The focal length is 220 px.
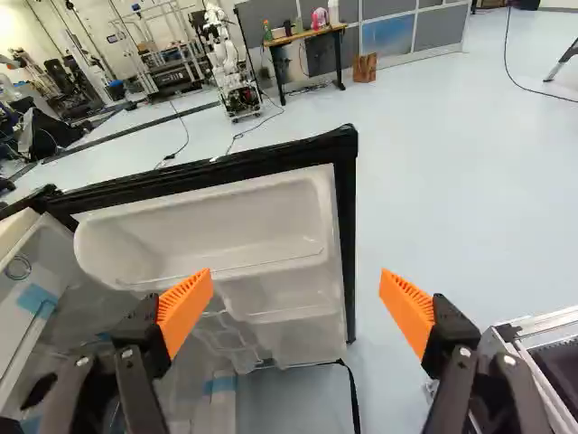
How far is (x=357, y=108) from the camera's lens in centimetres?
249.7

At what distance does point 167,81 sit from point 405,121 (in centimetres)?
511.2

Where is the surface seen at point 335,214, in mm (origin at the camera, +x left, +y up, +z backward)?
(-60, 19, -343)

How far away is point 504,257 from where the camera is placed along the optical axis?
98.4 cm

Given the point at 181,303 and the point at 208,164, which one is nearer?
the point at 181,303

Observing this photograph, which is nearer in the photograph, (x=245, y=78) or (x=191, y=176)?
(x=191, y=176)

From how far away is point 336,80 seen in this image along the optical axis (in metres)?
3.307

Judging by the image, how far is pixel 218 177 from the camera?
0.967ft

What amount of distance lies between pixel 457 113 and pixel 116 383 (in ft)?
8.962

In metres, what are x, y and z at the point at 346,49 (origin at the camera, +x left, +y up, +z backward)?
(-0.710, 2.617, -3.133)

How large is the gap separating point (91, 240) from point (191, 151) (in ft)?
8.307

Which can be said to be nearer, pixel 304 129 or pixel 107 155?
pixel 304 129

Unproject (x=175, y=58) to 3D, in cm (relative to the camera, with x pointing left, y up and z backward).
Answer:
(287.8, 395.3, -494.9)

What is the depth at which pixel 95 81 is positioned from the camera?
209.83 inches

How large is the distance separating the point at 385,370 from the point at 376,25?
161.96 inches

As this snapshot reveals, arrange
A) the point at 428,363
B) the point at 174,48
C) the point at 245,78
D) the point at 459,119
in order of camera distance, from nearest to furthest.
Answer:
the point at 428,363
the point at 459,119
the point at 245,78
the point at 174,48

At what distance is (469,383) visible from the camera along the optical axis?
0.089 metres

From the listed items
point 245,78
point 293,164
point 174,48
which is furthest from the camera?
point 174,48

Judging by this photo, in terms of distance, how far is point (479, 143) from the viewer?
162.5 centimetres

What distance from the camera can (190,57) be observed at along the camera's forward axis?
4519 millimetres

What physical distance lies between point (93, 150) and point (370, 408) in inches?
179.80

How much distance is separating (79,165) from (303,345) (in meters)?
3.936

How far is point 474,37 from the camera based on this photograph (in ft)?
12.171
